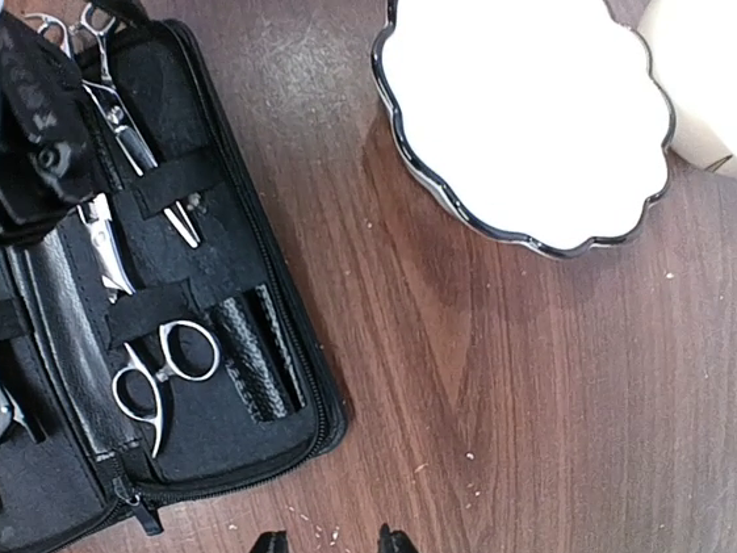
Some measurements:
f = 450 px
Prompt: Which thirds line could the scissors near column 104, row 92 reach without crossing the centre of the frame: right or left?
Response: left

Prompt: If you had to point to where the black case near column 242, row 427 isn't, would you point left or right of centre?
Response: right

